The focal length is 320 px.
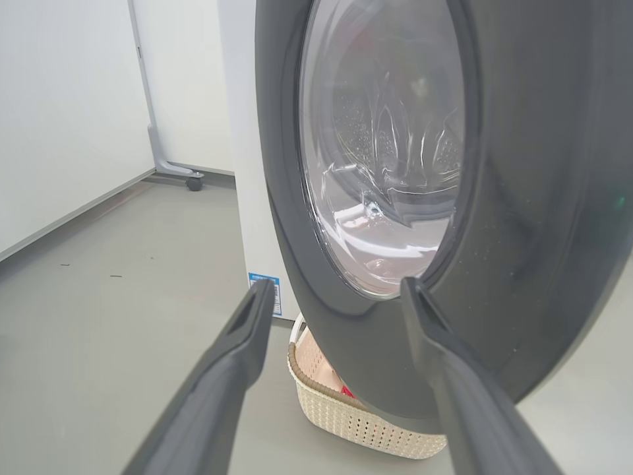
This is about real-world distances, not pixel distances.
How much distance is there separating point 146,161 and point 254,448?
3.651ft

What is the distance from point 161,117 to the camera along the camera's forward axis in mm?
1183

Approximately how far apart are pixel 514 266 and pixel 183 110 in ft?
4.068

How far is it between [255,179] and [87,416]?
420 millimetres

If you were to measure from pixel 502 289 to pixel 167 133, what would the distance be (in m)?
1.316

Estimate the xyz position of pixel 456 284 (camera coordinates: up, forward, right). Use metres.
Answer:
(-0.021, 0.139, 0.062)

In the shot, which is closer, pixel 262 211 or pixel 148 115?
pixel 262 211

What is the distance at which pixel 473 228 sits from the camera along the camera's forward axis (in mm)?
130

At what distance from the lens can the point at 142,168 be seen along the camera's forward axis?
4.009 ft

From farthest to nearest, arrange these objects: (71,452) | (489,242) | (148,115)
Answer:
(148,115) → (71,452) → (489,242)

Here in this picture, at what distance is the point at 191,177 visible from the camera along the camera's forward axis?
48.36 inches

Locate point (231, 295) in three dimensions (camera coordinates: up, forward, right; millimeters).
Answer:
(-123, 686, -177)

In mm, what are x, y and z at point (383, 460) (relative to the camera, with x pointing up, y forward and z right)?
(-343, 469, 102)

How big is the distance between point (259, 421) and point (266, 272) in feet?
0.862

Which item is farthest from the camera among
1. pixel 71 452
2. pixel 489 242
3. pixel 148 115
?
pixel 148 115

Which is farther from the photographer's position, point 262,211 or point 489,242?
point 262,211

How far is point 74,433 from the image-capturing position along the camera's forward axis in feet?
1.385

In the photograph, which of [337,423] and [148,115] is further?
[148,115]

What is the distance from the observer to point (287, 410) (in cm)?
50.4

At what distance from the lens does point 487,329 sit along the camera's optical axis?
0.125m

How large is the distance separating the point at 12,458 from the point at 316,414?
390 millimetres

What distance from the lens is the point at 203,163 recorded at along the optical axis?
1.243 metres

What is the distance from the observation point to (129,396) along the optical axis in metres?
0.476
